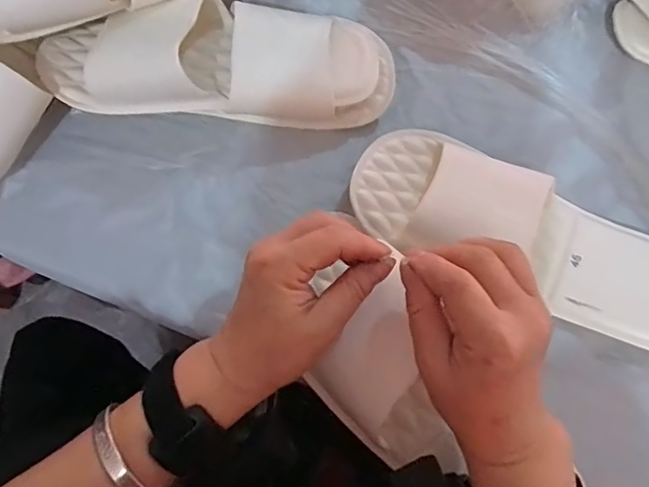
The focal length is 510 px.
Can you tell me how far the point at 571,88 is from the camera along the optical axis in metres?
0.462

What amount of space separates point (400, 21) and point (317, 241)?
28.9 cm

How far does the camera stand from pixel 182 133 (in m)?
0.425

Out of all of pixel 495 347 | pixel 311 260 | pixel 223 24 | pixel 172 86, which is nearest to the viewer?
pixel 495 347

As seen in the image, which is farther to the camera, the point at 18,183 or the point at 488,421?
the point at 18,183

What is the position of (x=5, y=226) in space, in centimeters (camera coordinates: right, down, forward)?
(-25.2, -1.5, 40.6)

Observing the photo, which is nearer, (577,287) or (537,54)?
(577,287)

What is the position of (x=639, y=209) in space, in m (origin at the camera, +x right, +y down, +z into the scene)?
(0.262, -0.030, 0.428)

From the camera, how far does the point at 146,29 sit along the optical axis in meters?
0.380

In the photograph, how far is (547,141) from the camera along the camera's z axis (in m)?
0.447

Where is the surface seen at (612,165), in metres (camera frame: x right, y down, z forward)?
(0.250, -0.069, 0.442)

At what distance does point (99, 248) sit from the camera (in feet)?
1.333

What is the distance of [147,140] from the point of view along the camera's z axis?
16.69 inches

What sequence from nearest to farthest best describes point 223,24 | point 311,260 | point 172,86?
point 311,260
point 172,86
point 223,24

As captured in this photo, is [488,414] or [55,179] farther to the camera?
[55,179]

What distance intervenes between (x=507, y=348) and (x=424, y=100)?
0.869 feet

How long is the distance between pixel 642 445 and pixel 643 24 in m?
0.359

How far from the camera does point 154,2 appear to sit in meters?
0.395

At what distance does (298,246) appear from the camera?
0.285 metres

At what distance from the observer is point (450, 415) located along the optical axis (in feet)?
0.950

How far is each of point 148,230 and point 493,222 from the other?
0.263m

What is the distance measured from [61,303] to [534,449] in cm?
100.6

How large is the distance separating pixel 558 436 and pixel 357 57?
30.8cm
